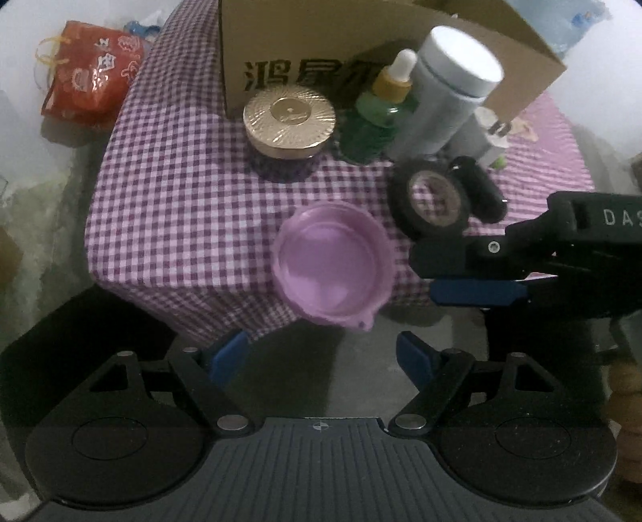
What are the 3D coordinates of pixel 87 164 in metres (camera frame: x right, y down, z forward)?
(-0.652, -0.274, 0.612)

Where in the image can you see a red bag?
(92, 72)

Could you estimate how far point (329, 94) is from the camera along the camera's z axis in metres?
0.189

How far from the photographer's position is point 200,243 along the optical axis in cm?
16.4

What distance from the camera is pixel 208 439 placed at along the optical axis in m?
0.053

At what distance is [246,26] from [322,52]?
0.050 m

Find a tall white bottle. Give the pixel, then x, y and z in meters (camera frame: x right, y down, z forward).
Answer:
(445, 92), at (0.068, -0.095, 0.137)

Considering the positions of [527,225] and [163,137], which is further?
[163,137]

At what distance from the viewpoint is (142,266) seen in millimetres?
154

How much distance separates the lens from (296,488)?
0.042m

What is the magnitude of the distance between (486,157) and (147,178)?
24.4 cm

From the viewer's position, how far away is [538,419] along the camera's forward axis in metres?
0.051

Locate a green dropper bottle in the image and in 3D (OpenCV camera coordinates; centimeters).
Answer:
(381, 108), at (3.3, -8.7, 15.1)

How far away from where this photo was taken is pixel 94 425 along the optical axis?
46 millimetres

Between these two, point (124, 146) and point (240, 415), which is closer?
point (240, 415)

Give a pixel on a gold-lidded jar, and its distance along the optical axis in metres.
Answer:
(289,121), 0.153 metres

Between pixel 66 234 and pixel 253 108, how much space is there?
75.3cm

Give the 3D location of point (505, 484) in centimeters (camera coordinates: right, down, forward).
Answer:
(3.3, 3.9, 3.5)

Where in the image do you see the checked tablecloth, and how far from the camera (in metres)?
(168, 200), 0.166 metres

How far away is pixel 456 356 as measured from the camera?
0.091 m

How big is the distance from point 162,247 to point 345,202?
11.0 centimetres

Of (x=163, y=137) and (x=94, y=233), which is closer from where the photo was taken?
(x=94, y=233)

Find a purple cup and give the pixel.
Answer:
(333, 261)
